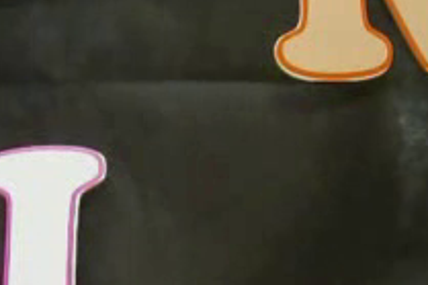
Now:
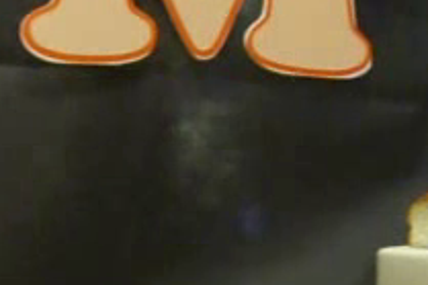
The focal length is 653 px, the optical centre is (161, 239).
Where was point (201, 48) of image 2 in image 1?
out of view
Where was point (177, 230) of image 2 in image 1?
[418, 229]
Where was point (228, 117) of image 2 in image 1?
out of view
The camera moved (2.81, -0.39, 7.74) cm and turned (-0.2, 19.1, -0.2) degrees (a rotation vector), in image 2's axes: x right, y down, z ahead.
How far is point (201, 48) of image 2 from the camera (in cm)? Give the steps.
Same point in image 1: out of view, so can't triangulate
Depth: about 60.9 cm
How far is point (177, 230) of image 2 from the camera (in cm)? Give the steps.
Same point in image 1: (418, 229)
Lens distortion: too large to triangulate
Depth: about 65.4 cm
